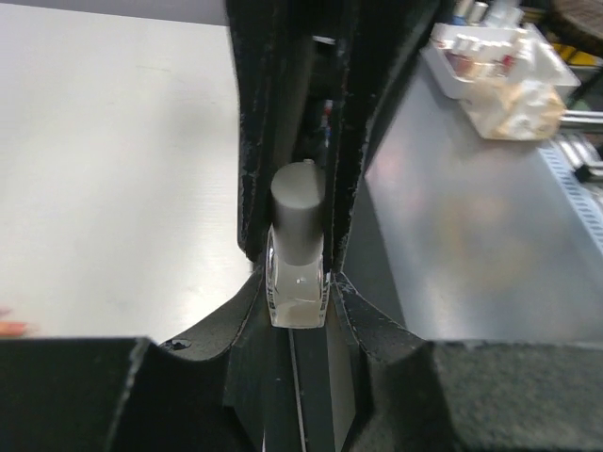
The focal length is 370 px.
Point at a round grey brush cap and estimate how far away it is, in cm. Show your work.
Location: (298, 184)
Opposite edges: (273, 213), (321, 213)
Size in pixels = 321 - 273 = 48 px
Physical size ≈ 1.3 cm
Depth = focal length × physical size / size in pixels = 370 × 1.3 / 48 = 10.0 cm
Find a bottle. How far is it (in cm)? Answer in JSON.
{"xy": [296, 278], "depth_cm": 11.6}
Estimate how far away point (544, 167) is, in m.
0.619
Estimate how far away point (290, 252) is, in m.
0.108
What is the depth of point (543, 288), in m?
0.484
